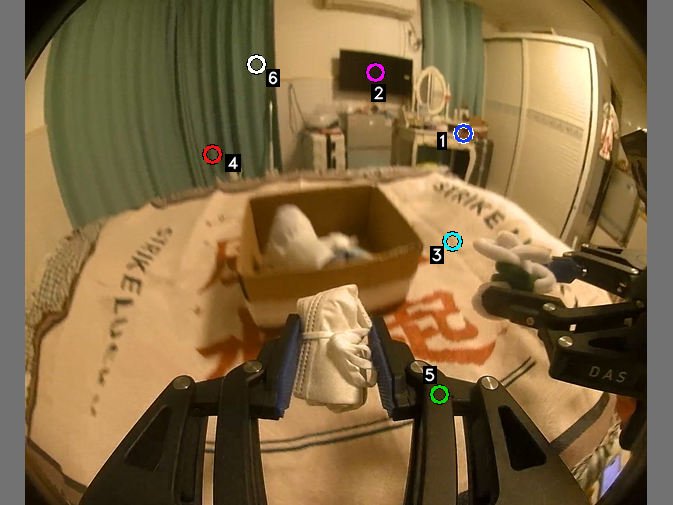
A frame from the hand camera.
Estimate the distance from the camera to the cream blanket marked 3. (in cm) 41 cm.
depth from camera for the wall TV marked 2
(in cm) 165 cm.
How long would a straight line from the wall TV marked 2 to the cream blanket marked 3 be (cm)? 209 cm.
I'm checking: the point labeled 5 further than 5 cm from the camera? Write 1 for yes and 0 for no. 1
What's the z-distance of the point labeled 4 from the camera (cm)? 188 cm.
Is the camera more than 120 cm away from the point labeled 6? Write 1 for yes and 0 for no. 1
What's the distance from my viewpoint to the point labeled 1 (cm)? 178 cm.
